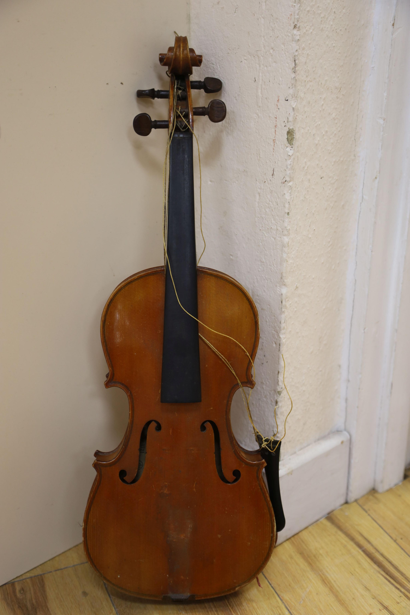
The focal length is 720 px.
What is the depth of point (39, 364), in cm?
80.4
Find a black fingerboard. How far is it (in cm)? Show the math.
Location: (183, 280)
Edge pixels: (181, 133), (181, 402)
Size in the image = 402 − 133 = 269 px
Physical size ≈ 27.0 cm
Distance from the camera = focal length × physical size / size in the image = 720 × 27.0 / 269 = 72.3 cm
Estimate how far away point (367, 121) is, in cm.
79.9
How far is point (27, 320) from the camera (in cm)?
78.1
